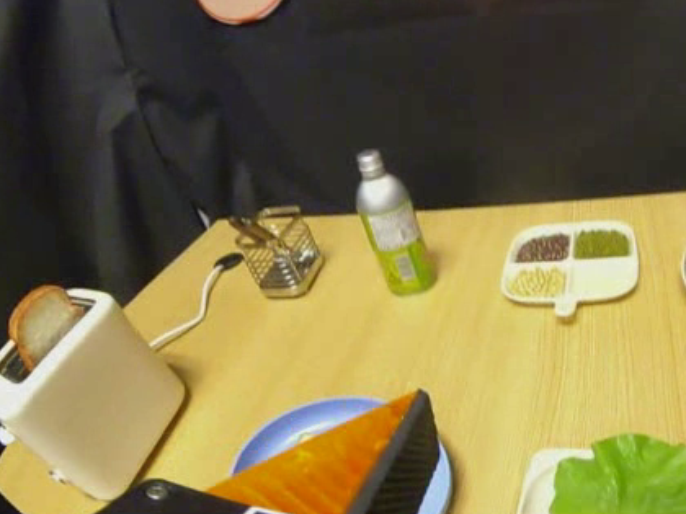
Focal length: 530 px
Operator: Tell me which of pixel (201,374) and the wooden table seen at (556,356) is more distant from the lens. Tell me briefly.
Robot: pixel (201,374)
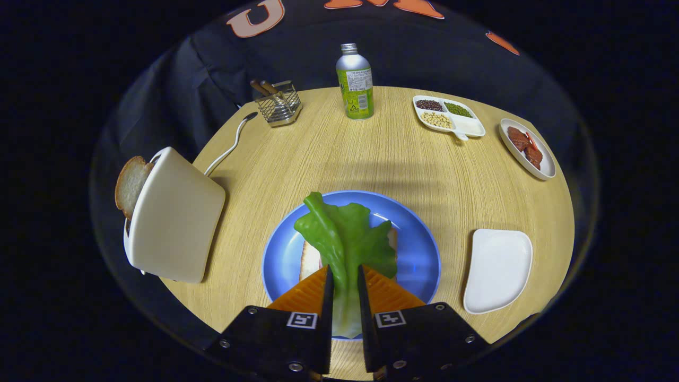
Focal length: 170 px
Operator: Tell me which of the blue plate seen at (419,249) and the round wooden table seen at (371,159) is more distant from the lens. Tell me briefly.
Robot: the round wooden table
